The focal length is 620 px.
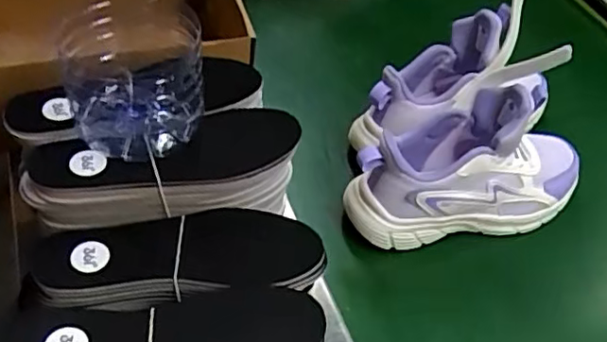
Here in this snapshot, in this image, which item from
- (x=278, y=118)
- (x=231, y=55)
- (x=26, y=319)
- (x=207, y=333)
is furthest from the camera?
(x=26, y=319)

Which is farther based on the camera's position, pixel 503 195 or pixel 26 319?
pixel 26 319

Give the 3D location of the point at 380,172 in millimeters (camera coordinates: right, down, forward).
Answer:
(67, 1, 546)

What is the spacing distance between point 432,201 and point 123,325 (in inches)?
11.04

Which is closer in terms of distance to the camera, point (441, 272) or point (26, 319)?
point (441, 272)

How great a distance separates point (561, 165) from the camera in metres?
0.619

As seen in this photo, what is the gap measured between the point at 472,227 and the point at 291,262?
21.1 cm

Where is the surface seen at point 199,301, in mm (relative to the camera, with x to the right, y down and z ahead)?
(-75, 95, 452)

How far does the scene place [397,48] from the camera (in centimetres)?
93.6

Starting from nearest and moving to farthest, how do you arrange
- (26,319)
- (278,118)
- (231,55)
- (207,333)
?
(207,333), (278,118), (231,55), (26,319)

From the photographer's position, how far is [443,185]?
1.783 ft

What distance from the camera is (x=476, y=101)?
0.569 m

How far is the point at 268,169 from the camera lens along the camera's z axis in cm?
50.0

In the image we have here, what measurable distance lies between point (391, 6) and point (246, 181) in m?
0.493

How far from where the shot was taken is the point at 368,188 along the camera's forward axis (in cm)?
56.0

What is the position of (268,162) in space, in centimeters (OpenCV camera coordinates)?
(-2.7, -0.6, 49.4)

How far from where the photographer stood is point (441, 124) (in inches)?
23.04

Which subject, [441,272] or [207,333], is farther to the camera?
[441,272]

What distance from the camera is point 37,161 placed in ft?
1.694

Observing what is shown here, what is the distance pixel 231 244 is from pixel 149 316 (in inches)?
3.32

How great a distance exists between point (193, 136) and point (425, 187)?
0.204m

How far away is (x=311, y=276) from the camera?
0.464 meters

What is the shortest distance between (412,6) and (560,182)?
39.5cm
